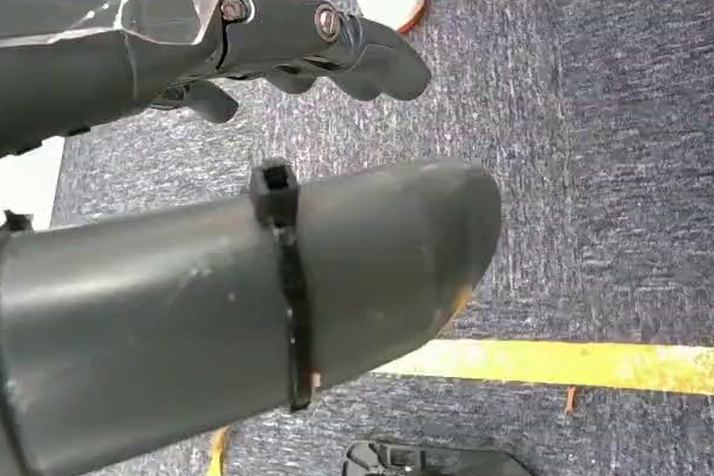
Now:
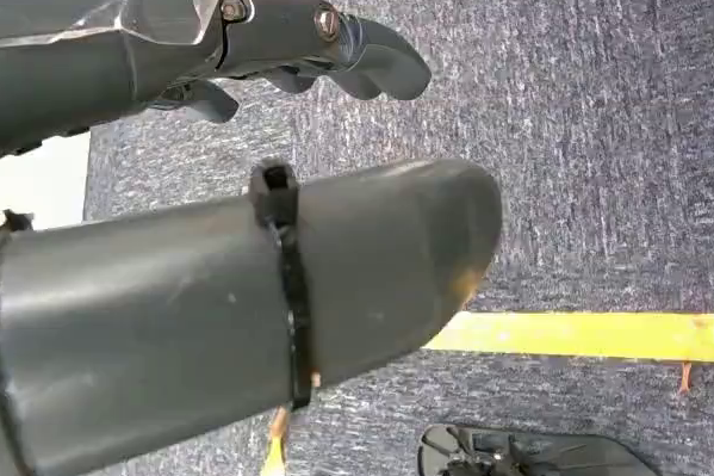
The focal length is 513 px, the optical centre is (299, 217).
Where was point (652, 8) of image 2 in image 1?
[555, 77]
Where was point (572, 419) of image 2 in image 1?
[478, 436]
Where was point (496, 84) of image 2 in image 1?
[427, 133]
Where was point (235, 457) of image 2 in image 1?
[177, 473]
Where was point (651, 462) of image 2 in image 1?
[540, 475]
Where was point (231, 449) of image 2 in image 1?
[174, 465]
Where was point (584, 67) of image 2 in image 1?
[500, 123]
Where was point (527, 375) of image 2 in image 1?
[441, 396]
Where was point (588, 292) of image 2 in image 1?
[495, 322]
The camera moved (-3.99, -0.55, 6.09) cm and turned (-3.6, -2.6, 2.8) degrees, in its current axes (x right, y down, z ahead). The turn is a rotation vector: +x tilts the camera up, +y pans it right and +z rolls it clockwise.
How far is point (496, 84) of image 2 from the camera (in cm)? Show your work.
In image 1: (427, 133)
Lens distortion: small
Corrected for the turn = (427, 133) rotated by (3.6, 2.6, -2.8) degrees = (449, 91)
Shift in x = 449 - 496 = -47 px
Pixels from centre = 449 - 299 = 150 px
Depth = (focal length × move right - pixels from centre × move ahead) / shift = (513 × (-3.99) - 150 × 6.09) / (-47) = (-2046.87 - 913.5) / (-47) = -2960.37 / (-47) = 63.0 cm
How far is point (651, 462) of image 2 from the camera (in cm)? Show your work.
In image 1: (540, 475)
Lens distortion: small
Corrected for the turn = (540, 475) rotated by (3.6, 2.6, -2.8) degrees = (573, 429)
Shift in x = 573 - 651 = -78 px
Pixels from centre = 573 - 299 = 274 px
Depth = (focal length × move right - pixels from centre × move ahead) / shift = (513 × (-3.99) - 274 × 6.09) / (-78) = (-2046.87 - 1668.66) / (-78) = -3715.53 / (-78) = 47.6 cm
